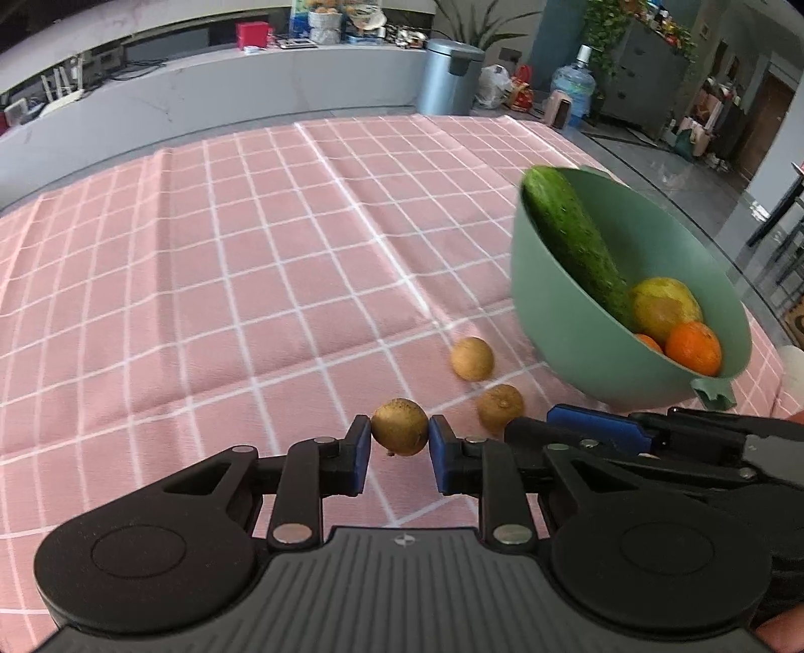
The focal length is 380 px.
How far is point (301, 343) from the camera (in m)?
0.214
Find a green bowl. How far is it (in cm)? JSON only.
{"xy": [587, 347], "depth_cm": 17.4}
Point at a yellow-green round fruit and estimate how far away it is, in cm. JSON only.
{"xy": [397, 422], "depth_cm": 14.4}
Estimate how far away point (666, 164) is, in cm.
213.4
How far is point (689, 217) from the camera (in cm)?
156.7
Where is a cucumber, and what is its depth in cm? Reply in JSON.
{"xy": [568, 232], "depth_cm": 20.8}
